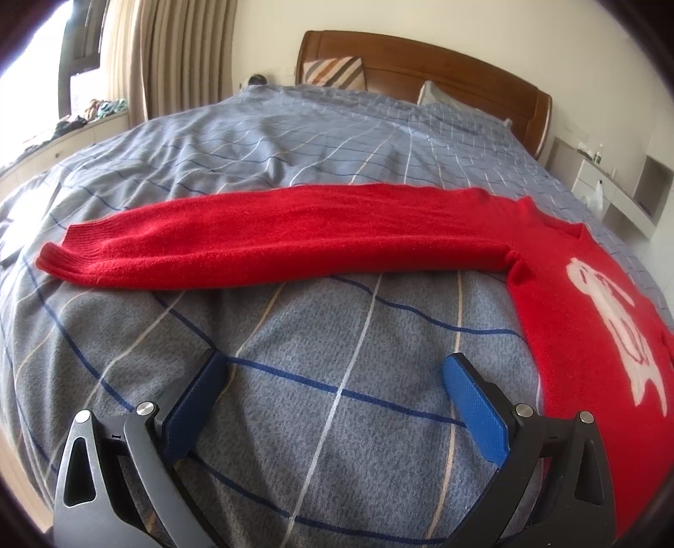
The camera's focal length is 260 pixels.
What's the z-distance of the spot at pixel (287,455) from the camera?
0.069m.
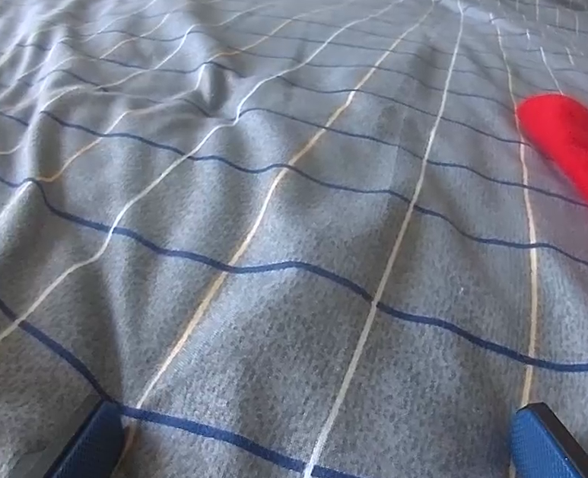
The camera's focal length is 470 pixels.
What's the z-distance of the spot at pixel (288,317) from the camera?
0.119m.
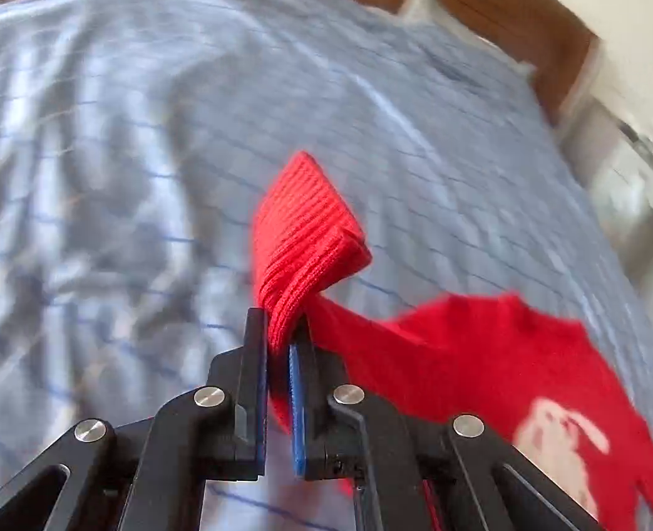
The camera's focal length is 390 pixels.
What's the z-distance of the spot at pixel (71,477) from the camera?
0.047m.
